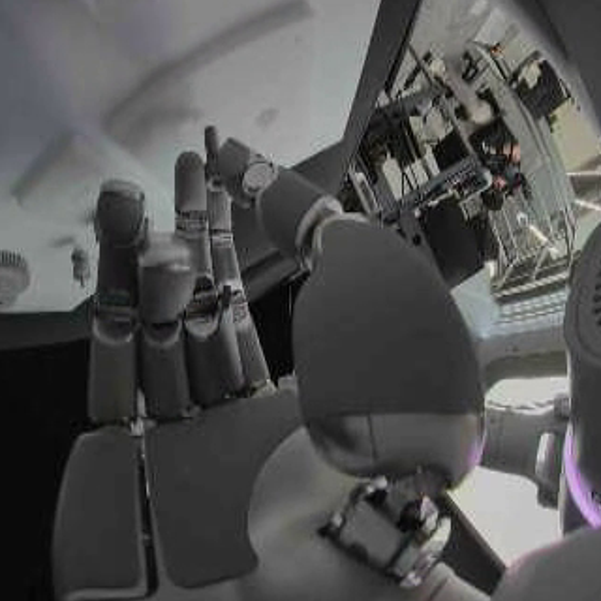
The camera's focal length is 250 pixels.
In this image, the depth of the spot at column 91, row 215 is roughly 13.5 centimetres.
In this image, the depth of the spot at column 79, row 34 is roughly 4.5 centimetres.
In this image, the depth of the spot at column 339, row 115 is roughly 20.0 centimetres.
In this image, the depth of the spot at column 256, row 17 is roughly 8.1 centimetres.
In this image, the depth of the spot at column 198, row 79 is roughly 9.3 centimetres.
